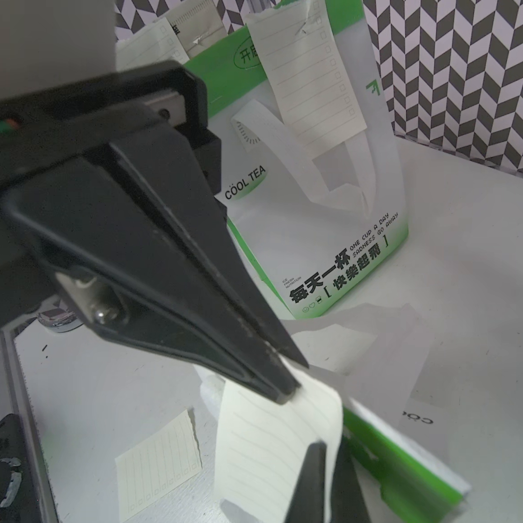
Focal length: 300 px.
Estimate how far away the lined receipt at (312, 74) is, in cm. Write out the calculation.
Real size: about 6.2 cm
Endpoints: (272, 89), (342, 64)
Size in pixels = sqrt((342 - 272)^2 + (89 - 64)^2) = 74 px
Depth = focal length * real size / size in pixels = 300 * 6.2 / 74 = 25.1 cm
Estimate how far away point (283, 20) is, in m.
0.23
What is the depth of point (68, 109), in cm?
8.2
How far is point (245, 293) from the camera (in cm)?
9.2
